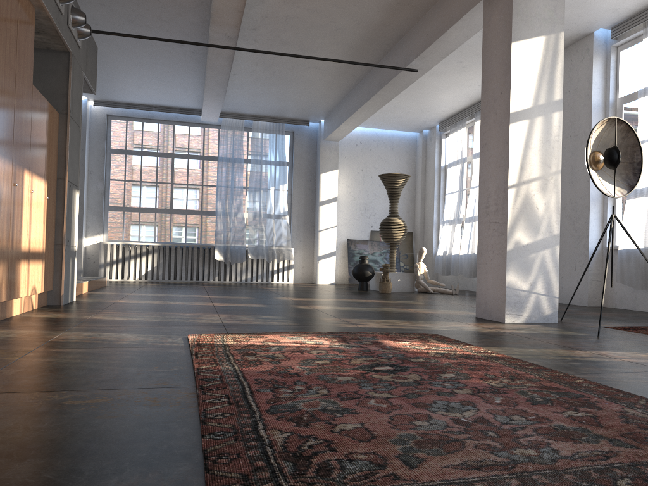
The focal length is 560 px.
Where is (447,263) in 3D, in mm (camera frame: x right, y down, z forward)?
(2234, 186, 12535)

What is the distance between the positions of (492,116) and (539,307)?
1977mm

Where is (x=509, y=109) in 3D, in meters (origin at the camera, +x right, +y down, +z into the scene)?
(1.55, -1.40, 5.38)

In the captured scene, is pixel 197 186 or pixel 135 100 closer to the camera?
pixel 135 100

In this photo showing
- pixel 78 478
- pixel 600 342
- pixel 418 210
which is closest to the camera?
pixel 78 478

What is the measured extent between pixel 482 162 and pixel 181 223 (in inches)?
352

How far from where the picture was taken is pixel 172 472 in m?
1.39

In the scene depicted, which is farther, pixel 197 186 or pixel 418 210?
pixel 418 210

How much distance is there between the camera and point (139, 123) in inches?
505

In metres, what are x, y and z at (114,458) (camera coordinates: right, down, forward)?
(-0.62, 0.54, 1.48)

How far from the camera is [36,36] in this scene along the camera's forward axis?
560cm

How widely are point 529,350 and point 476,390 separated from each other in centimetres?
138

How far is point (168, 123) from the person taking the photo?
1300 centimetres

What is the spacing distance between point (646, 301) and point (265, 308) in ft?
16.2

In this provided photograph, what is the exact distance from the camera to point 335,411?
198 centimetres

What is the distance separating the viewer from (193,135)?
43.2 ft

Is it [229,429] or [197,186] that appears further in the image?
[197,186]

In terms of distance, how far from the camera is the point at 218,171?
13.2 meters

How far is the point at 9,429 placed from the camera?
1691mm

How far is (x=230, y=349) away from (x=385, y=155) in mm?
11803

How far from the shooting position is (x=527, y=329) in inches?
191

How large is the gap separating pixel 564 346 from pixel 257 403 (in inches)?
100

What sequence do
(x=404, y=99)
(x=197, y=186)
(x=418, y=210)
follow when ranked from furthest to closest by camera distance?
1. (x=418, y=210)
2. (x=197, y=186)
3. (x=404, y=99)
